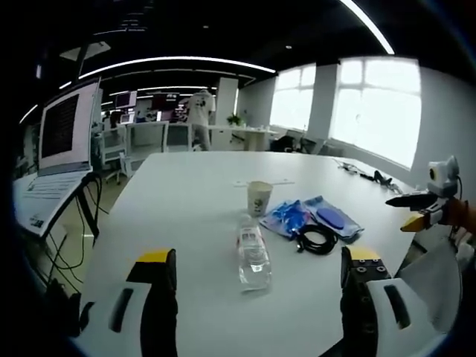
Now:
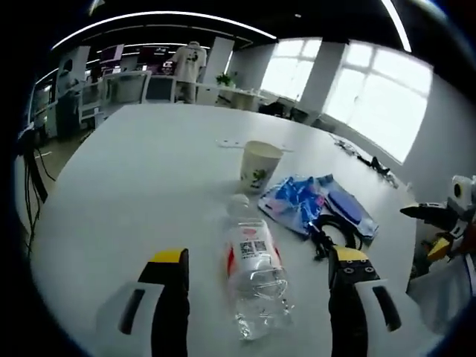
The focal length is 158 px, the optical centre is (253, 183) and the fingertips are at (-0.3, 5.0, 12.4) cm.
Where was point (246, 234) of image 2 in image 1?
[245, 231]
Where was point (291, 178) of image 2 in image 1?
[285, 202]
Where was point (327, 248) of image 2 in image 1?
[307, 245]
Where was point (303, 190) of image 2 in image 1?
[291, 209]
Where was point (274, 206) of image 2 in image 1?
[268, 221]
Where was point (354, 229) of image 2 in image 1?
[335, 233]
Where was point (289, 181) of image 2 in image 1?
[284, 205]
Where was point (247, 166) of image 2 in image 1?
[250, 198]
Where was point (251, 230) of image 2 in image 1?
[248, 229]
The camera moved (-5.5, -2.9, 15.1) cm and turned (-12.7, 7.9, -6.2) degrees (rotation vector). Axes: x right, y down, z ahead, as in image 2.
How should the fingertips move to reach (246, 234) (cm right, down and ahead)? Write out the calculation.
Same point in image 1: (245, 231)
Lens distortion: small
With the camera's turn undone = (245, 231) rotated by (12.7, -7.9, 6.2) degrees = (220, 193)
Parallax in y = 193 - 234 = -41 px
Pixels from centre = 193 - 183 = 10 px
Depth = (focal length · move down - pixels from centre · move ahead) / parallax = (158 · (-2.9) - 10 · 15.1) / (-41) = (-458.2 - 151) / (-41) = -609.2 / (-41) = 14.9 cm
Right of the camera ≈ -0.7 cm
Down from the camera ≈ 5.0 cm
From the fingertips = (right, down, depth) - fingertips = (-0.7, 5.0, 14.9) - (-0.3, 5.0, 12.4) = (-0.4, 0.0, 2.5) cm
If I closed now, would that point be between the fingertips? no
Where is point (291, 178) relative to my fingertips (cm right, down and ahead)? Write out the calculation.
Same point in image 1: (285, 202)
Lens distortion: small
With the camera's turn undone = (285, 202) rotated by (12.7, -7.9, 6.2) degrees = (262, 169)
Parallax in x = 262 - 291 = -29 px
Pixels from centre = 262 - 253 = 9 px
Depth = (focal length · move right - pixels from centre · move ahead) / parallax = (158 · (-5.5) - 9 · 15.1) / (-29) = (-869 - 135.9) / (-29) = -1004.9 / (-29) = 34.7 cm
Right of the camera ≈ 8.6 cm
Down from the camera ≈ -1.2 cm
From the fingertips = (right, down, depth) - fingertips = (8.6, -1.2, 34.7) - (-0.3, 5.0, 12.4) = (8.9, -6.2, 22.3) cm
If I closed now, would that point be between the fingertips? no
